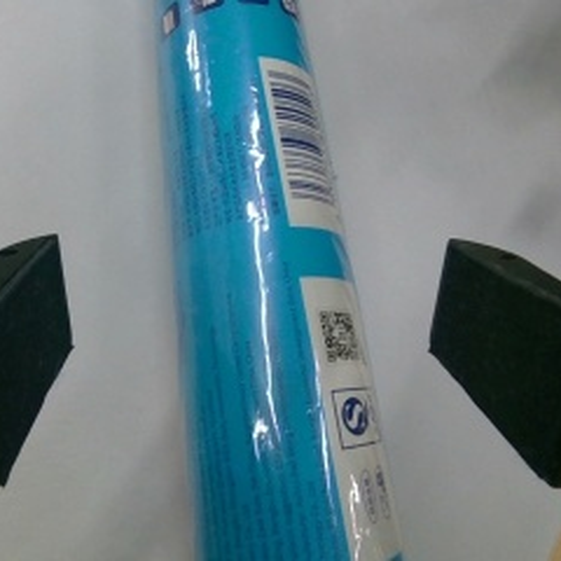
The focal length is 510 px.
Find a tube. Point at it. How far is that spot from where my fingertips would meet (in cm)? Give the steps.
Where the fingertips would meet: pixel (240, 258), depth ≈ 10.8 cm
Tube: pixel (265, 291), depth ≈ 13.9 cm
Forward = object depth − fingertip depth = 13.9 − 10.8 = 3.1 cm
Right of the fingertips ≈ 0.8 cm
Down from the fingertips ≈ 0.7 cm
Distance = √(forward² + right² + down²) = √(3.1² + 0.8² + 0.7²) = 3.3 cm
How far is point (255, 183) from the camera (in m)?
0.149
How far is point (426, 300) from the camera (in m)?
0.201
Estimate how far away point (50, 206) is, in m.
0.206
